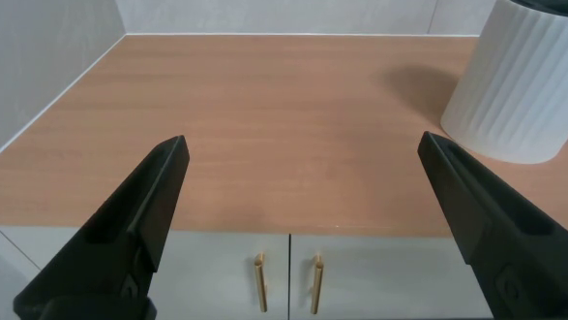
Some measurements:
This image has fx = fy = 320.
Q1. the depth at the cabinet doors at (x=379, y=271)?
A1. 42.3 centimeters.

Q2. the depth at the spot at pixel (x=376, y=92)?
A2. 59.8 centimeters.

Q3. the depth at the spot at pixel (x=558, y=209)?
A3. 39.3 centimeters.

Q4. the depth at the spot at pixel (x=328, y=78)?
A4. 64.2 centimeters.

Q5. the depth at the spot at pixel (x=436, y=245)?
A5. 37.3 centimeters.

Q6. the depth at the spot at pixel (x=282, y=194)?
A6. 40.7 centimeters.

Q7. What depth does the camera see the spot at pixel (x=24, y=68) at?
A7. 50.1 centimeters.

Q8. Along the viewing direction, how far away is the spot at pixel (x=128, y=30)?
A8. 82.7 centimeters.

